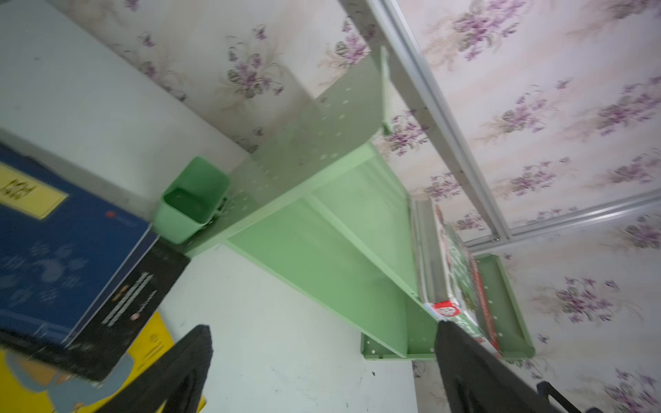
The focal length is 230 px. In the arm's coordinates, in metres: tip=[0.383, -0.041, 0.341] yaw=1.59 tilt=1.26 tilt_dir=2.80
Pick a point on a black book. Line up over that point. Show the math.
Black book: pixel (132, 304)
Spot straight below the gripper: (123, 367)
Error right in the picture ~ -0.022 m, ignoring height (the point only appears right of the landing spot because of the viewpoint)
Error up in the picture ~ 0.057 m
Picture right, in the arm's axes = (cos(yaw), sin(yaw)) = (cos(1.59), sin(1.59)) = (-0.019, 1.000)
Picture up, in the arm's axes = (-sin(yaw), cos(yaw)) = (-1.000, -0.019)
Move = error right * picture right + error up * picture up = -0.022 * (-0.019, 1.000) + 0.057 * (-1.000, -0.019) = (-0.057, -0.023) m
Target = tip + move = (0.383, -0.041) + (-0.057, -0.023) = (0.326, -0.064) m
Distance to move = sqrt((-0.057)**2 + (-0.023)**2) = 0.061 m
Already lined up (within 0.02 m)? 0.061 >= 0.02, so no
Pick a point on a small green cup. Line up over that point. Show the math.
Small green cup: pixel (193, 200)
Spot straight below the gripper: (123, 367)
Error right in the picture ~ 0.000 m
Error up in the picture ~ 0.222 m
Picture right, in the arm's axes = (cos(yaw), sin(yaw)) = (cos(1.59), sin(1.59)) = (-0.019, 1.000)
Picture up, in the arm's axes = (-sin(yaw), cos(yaw)) = (-1.000, -0.019)
Move = error right * picture right + error up * picture up = 0.000 * (-0.019, 1.000) + 0.222 * (-1.000, -0.019) = (-0.222, -0.004) m
Target = tip + move = (0.383, -0.041) + (-0.222, -0.004) = (0.161, -0.045) m
Distance to move = sqrt((-0.222)**2 + (-0.004)**2) = 0.222 m
Already lined up (within 0.02 m)? 0.222 >= 0.02, so no
